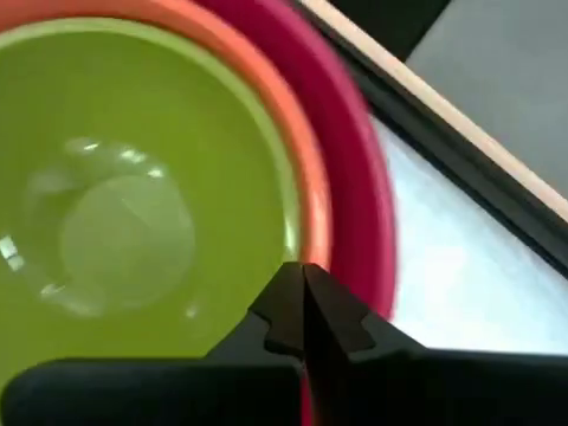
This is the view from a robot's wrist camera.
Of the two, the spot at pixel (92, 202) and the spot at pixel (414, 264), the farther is the spot at pixel (414, 264).
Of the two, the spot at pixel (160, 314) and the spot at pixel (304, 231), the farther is the spot at pixel (160, 314).
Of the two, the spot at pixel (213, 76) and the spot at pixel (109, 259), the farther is the spot at pixel (109, 259).
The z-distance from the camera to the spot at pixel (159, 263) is 209 mm.
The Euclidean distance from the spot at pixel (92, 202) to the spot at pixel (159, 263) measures 53 mm.
